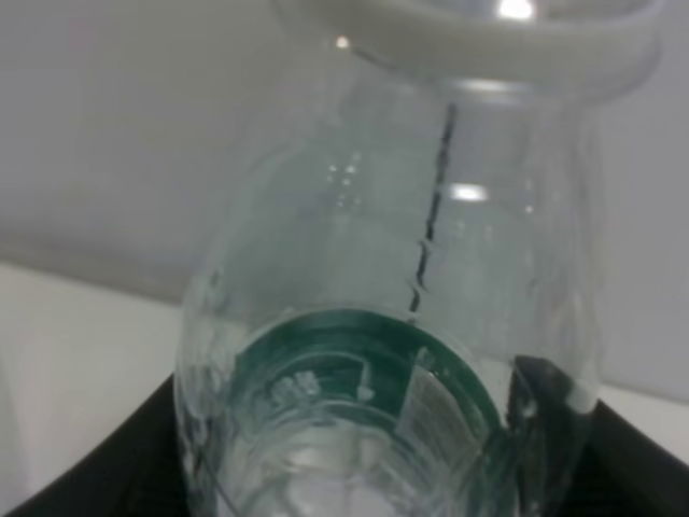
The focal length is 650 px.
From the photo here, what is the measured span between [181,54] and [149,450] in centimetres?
27.3

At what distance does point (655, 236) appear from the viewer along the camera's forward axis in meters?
0.321

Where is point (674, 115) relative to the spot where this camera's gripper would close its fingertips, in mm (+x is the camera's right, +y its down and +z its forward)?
(144, -96, 173)

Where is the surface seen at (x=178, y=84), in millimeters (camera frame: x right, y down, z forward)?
(-86, -93, 342)

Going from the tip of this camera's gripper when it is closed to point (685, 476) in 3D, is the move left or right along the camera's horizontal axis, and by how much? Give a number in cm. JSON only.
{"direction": "right", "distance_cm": 3.9}

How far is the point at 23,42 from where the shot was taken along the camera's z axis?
13.88 inches

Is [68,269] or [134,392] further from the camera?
[68,269]

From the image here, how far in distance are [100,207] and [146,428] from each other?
318 mm

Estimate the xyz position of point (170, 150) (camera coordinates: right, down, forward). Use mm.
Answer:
(-96, -63, 363)

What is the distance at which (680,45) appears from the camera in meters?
0.279

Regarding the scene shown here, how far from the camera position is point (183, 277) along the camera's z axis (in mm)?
402

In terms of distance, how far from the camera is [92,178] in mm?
385

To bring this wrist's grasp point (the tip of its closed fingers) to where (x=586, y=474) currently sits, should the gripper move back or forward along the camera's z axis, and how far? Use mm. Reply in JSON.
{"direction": "back", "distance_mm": 23}

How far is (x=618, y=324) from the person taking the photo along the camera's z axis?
0.348 meters

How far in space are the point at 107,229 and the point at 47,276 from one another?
0.165ft

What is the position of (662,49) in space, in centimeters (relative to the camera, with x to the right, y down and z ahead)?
(13.4, -9.0, 27.4)

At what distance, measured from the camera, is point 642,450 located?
0.090 meters

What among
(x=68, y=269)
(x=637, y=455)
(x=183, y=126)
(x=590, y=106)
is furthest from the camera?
(x=68, y=269)

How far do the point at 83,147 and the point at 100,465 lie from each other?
0.320 m

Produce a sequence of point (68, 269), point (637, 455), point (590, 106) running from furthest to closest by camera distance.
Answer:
point (68, 269), point (590, 106), point (637, 455)

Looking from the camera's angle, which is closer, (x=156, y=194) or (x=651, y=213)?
(x=651, y=213)

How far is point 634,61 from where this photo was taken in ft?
0.919

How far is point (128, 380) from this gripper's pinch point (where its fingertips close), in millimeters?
251

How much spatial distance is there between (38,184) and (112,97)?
8.5 cm

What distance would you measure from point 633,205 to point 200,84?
225 millimetres

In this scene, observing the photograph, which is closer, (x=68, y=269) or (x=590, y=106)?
(x=590, y=106)

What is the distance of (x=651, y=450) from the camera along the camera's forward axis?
0.090 meters
